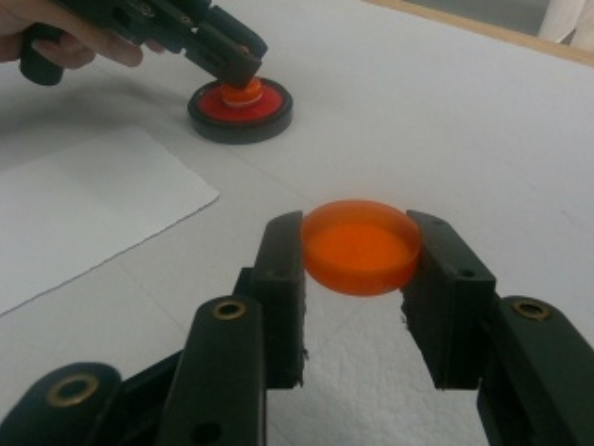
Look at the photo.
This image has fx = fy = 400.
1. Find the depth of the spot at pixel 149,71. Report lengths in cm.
Around 33.0 cm.
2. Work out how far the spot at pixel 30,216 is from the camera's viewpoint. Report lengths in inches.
Around 8.3 in.
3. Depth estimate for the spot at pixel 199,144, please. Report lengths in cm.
Around 25.6 cm.
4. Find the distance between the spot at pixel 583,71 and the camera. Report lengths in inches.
Around 12.8 in.
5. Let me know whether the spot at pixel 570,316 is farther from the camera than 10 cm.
Yep.
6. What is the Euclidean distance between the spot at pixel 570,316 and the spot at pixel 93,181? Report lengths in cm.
Around 24.6 cm.
